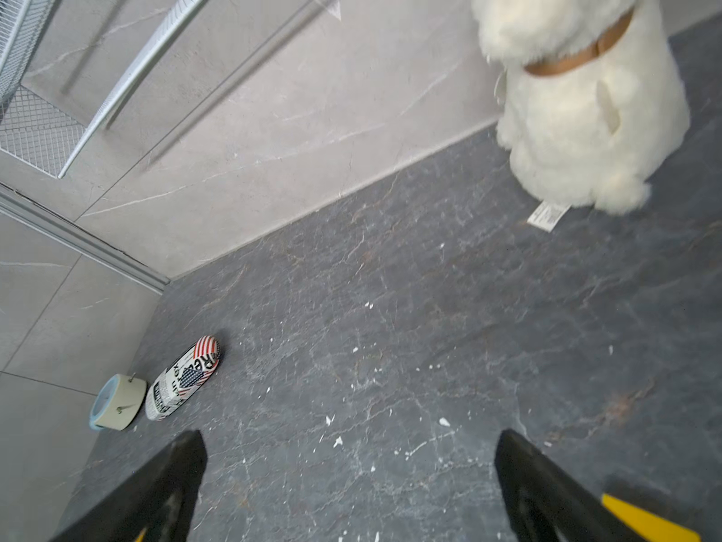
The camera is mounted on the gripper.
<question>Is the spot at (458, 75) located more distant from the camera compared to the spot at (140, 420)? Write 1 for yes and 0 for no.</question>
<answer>0</answer>
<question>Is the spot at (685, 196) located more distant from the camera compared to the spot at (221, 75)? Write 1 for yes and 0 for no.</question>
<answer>0</answer>
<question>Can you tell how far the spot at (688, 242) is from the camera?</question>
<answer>It's 237mm away.</answer>
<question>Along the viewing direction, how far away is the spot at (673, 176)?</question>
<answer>263mm.</answer>
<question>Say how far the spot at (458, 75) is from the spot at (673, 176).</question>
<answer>Around 240mm.</answer>
